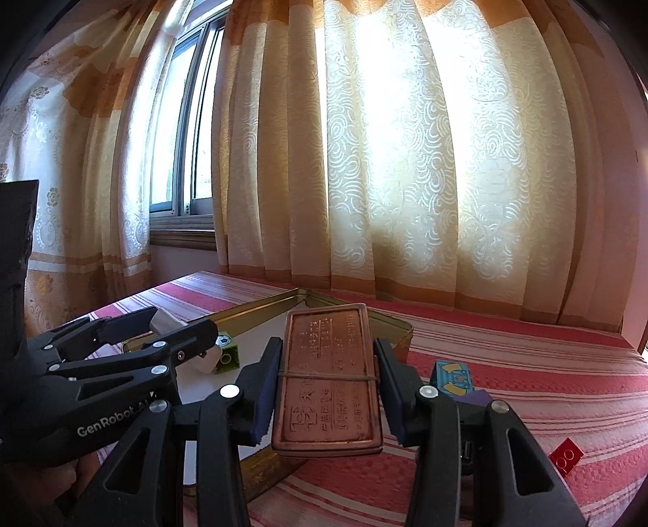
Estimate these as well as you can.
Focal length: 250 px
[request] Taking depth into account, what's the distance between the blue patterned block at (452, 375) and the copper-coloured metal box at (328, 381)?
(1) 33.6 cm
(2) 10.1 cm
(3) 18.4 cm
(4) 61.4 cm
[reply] 3
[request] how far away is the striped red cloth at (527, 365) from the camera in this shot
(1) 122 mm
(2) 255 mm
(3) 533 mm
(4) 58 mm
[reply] 2
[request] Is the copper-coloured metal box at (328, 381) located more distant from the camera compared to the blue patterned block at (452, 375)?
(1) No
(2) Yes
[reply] 1
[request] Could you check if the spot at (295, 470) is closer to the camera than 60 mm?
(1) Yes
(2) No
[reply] 2
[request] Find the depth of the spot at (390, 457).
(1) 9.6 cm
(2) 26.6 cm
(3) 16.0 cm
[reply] 3
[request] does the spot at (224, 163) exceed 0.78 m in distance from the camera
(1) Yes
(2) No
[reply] 2
